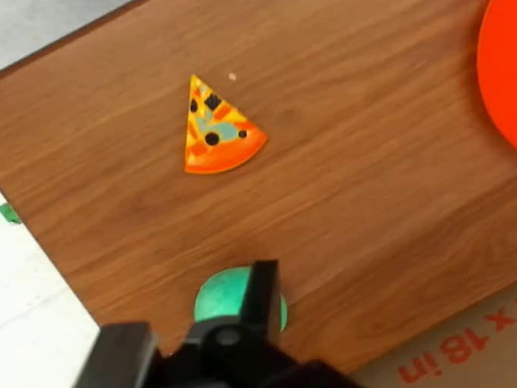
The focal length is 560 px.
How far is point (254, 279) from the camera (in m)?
0.146
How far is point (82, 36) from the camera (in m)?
0.390
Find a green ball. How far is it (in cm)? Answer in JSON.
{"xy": [223, 288], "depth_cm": 40.2}
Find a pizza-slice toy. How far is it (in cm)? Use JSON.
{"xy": [223, 139], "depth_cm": 40.5}
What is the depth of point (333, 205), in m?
0.448
